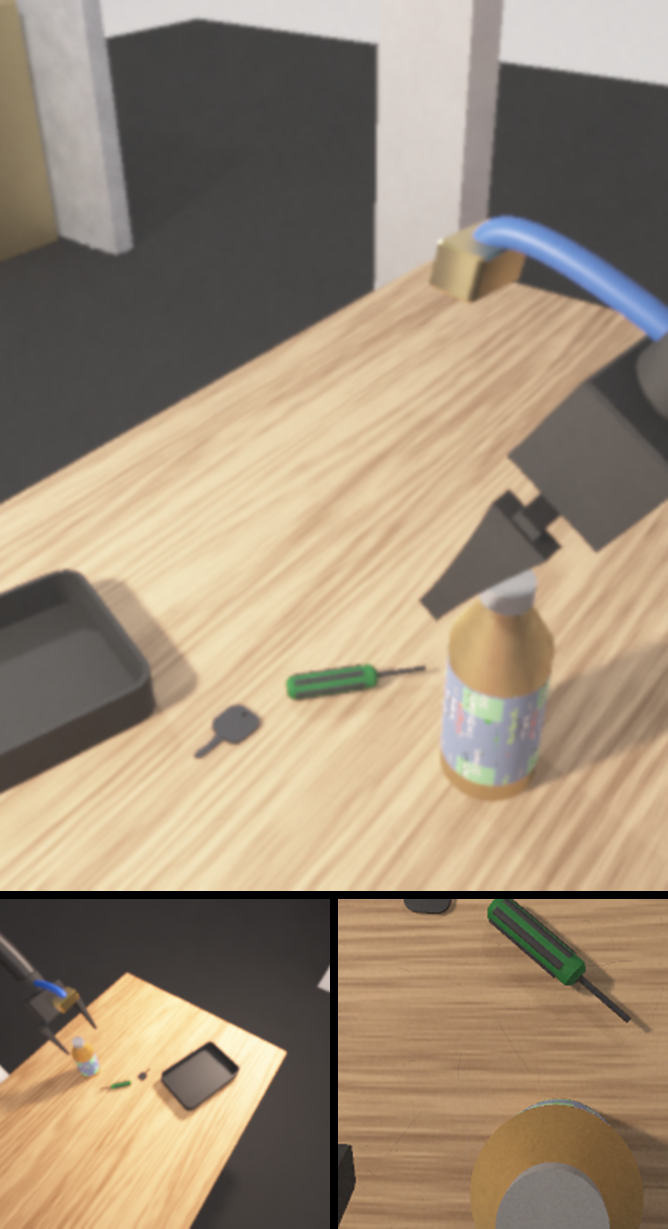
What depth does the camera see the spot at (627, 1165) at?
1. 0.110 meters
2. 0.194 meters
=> 2
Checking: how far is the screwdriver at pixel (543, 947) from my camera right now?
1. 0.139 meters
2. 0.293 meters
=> 2
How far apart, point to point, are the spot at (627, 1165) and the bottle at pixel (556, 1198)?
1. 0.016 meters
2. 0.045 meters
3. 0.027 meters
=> 2
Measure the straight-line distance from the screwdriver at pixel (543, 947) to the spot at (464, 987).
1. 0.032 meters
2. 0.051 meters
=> 2
